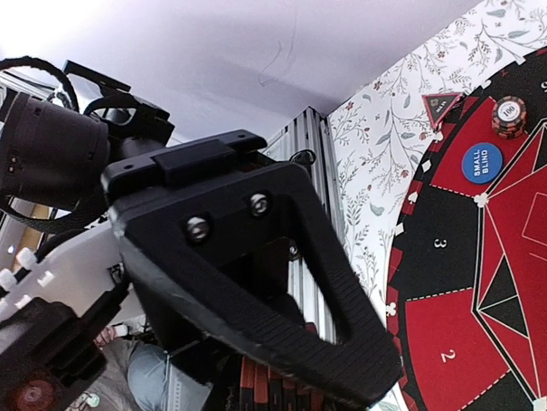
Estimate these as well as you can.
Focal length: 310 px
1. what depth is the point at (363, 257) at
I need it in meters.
0.373 m
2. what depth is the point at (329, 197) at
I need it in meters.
0.461 m
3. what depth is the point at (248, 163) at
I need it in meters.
0.115 m
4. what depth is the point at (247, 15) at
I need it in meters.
0.458 m
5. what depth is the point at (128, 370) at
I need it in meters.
0.825 m
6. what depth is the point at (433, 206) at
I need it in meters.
0.313 m
